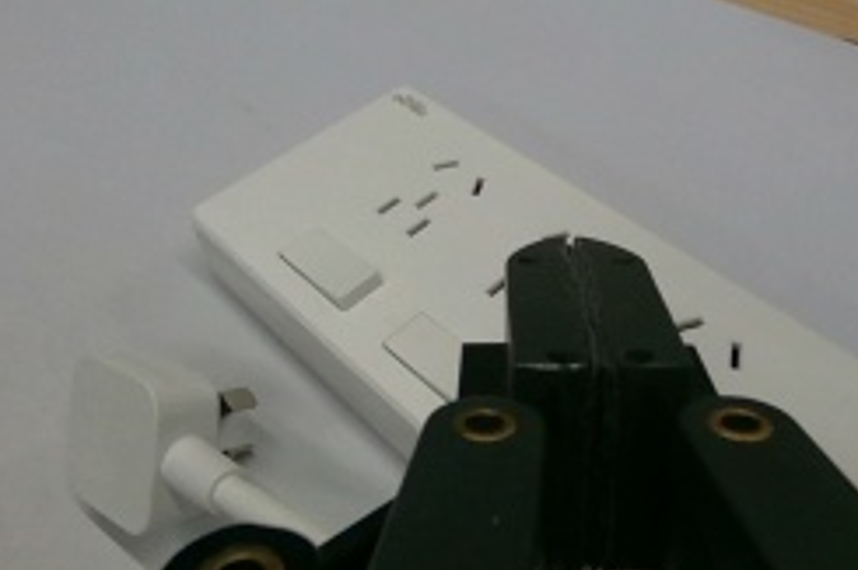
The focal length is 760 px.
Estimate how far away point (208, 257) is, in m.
0.225
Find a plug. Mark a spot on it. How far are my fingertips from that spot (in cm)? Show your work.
Where the fingertips would meet: at (563, 295), depth ≈ 11.2 cm
Plug: at (155, 473), depth ≈ 16.1 cm
Forward = object depth - fingertip depth = 16.1 - 11.2 = 4.9 cm
Right of the fingertips ≈ -8.2 cm
Down from the fingertips ≈ 4.1 cm
Distance = √(forward² + right² + down²) = √(4.9² + (-8.2)² + 4.1²) = 10.4 cm
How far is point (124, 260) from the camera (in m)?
0.240
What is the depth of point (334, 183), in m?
0.226
